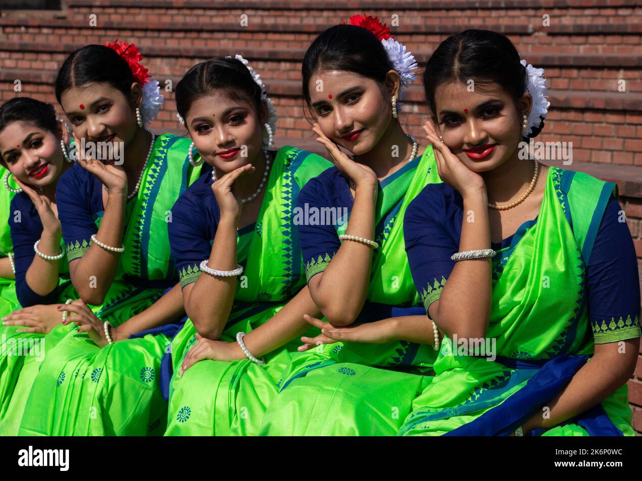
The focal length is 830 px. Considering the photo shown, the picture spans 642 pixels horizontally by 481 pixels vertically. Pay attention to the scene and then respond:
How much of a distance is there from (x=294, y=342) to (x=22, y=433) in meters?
1.15

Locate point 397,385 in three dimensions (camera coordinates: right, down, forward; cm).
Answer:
(24, 46, 262)

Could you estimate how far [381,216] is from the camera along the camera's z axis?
111 inches

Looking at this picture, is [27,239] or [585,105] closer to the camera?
[27,239]

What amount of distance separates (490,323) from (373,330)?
1.38ft

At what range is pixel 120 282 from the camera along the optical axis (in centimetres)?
364

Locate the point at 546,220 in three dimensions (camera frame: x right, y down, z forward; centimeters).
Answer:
(65, -6, 240)

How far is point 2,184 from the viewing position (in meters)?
4.28

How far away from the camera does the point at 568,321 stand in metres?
2.37

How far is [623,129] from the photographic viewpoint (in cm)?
497

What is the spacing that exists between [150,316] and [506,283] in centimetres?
158

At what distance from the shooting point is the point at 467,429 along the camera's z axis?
2.26 metres

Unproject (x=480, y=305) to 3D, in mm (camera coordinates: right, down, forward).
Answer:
(448, 183, 2340)

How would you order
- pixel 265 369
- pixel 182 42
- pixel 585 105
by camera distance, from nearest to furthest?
pixel 265 369 → pixel 585 105 → pixel 182 42

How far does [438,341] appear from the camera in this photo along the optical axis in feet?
8.86

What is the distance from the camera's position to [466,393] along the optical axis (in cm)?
245

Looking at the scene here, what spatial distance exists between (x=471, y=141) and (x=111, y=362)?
63.4 inches

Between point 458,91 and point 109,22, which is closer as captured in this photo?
point 458,91

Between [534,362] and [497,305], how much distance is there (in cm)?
21

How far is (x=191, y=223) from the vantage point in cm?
313

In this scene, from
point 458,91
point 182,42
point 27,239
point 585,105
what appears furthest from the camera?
point 182,42

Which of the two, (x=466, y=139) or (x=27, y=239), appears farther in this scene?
(x=27, y=239)

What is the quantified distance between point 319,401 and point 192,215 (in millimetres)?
973
